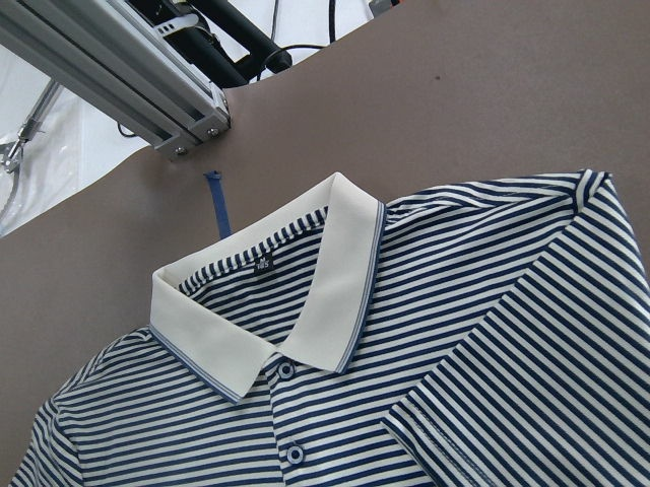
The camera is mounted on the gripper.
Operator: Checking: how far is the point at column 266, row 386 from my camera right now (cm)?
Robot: Approx. 30 centimeters
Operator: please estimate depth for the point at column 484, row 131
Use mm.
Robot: Approx. 300 millimeters
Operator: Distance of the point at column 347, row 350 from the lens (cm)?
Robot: Approx. 28 centimeters
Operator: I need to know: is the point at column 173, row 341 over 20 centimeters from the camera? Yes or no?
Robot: Yes
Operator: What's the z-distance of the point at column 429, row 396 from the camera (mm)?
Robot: Approx. 260 millimeters
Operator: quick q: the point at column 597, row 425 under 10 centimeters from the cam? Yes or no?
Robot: No
